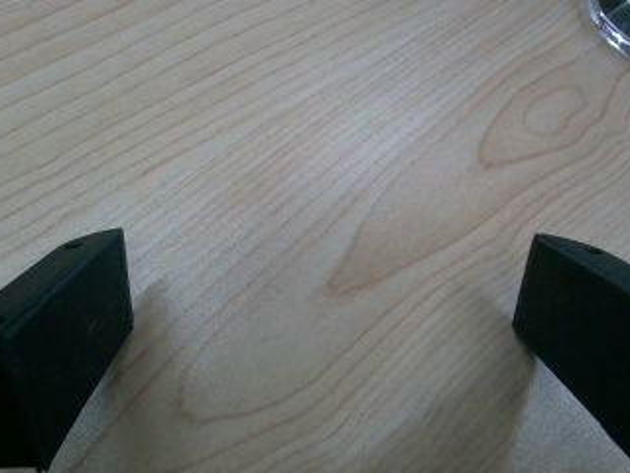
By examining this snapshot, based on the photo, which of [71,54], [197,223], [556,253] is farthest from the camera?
[71,54]

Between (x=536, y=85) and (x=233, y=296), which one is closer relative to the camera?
(x=233, y=296)

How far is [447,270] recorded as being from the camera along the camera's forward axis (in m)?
0.107

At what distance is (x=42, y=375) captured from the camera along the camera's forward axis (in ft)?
0.194

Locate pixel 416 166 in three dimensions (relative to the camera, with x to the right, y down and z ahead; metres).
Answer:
(0.028, -0.019, 0.120)

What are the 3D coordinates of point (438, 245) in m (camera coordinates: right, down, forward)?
(0.031, 0.002, 0.110)

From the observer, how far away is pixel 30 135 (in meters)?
0.116

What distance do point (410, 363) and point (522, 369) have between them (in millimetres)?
25

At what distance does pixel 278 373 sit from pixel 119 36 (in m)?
0.119

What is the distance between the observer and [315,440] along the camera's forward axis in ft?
0.290

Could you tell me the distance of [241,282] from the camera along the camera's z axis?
0.102 m

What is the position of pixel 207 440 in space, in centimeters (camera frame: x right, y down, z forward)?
(-2.2, 4.2, 8.7)

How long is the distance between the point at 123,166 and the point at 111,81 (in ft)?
0.107

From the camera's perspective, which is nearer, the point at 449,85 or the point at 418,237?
the point at 418,237

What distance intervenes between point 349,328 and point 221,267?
3.4 centimetres

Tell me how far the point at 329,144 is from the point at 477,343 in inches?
2.51

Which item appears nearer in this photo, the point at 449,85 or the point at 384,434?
the point at 384,434

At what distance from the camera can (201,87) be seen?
128mm

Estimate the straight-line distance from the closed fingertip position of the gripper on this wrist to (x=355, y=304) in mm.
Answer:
17

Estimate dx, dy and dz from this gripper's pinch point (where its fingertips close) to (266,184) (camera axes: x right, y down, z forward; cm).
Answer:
(-1.4, -2.2, 0.1)

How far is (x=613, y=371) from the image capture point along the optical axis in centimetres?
7.1

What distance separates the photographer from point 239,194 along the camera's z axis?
0.113 meters

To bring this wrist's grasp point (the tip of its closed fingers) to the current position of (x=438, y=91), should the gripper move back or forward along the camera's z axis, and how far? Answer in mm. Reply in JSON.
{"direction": "forward", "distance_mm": 19}

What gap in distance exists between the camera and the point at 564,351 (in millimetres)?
81

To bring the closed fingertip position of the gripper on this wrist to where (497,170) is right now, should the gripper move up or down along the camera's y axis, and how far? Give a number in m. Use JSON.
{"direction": "up", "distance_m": 0.026}

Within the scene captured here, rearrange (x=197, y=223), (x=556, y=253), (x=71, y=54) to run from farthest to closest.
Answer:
1. (x=71, y=54)
2. (x=197, y=223)
3. (x=556, y=253)

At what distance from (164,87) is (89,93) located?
0.023 m
